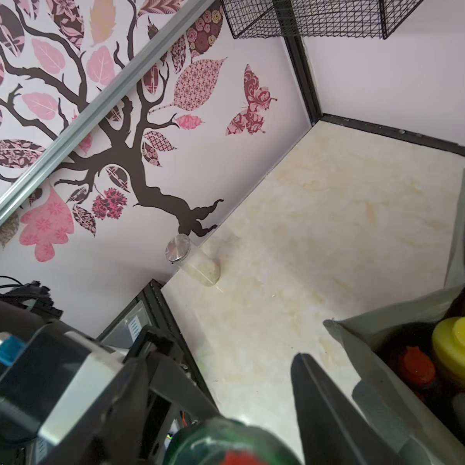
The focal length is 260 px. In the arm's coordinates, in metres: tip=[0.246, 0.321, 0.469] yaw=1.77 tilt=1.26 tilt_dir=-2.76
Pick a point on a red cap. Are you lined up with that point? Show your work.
Red cap: at (415, 364)
Going straight down, the gripper lands at: (367, 458)
Gap right in the picture ≈ 0.088 m
Gap up in the picture ≈ 0.057 m
Picture right, in the arm's axes = (cos(yaw), sin(yaw)) = (cos(1.77), sin(1.77)) = (-0.198, 0.980)
Picture up, in the arm's axes = (-sin(yaw), cos(yaw)) = (-0.980, -0.198)
Move = gap right × picture right + gap up × picture up = 0.088 × (-0.198, 0.980) + 0.057 × (-0.980, -0.198) = (-0.073, 0.075) m
Goal = tip + move = (0.246, 0.321) + (-0.073, 0.075) = (0.173, 0.396) m
Distance to move = √((-0.073)² + 0.075²) = 0.105 m
Lined up (within 0.02 m)? 0.105 ≥ 0.02, so no
